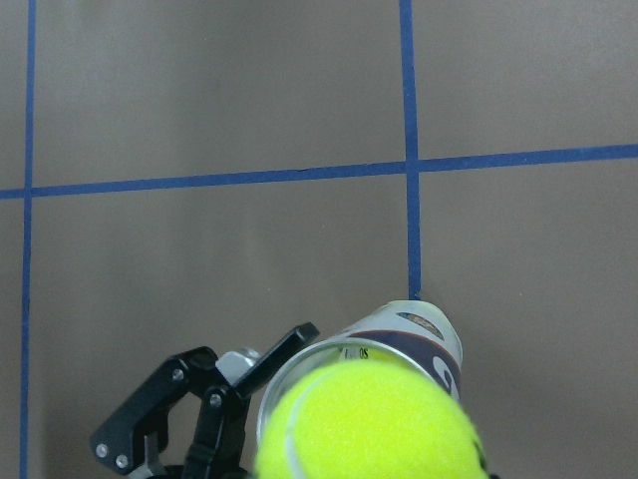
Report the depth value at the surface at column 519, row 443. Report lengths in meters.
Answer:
0.345 meters
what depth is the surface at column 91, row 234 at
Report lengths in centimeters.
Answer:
46.3 centimeters
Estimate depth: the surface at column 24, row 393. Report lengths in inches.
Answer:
18.9 inches
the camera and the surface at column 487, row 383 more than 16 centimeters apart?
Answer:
yes
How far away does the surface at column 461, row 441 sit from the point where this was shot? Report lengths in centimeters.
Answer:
10.2 centimeters
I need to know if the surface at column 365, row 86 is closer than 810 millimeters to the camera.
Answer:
yes
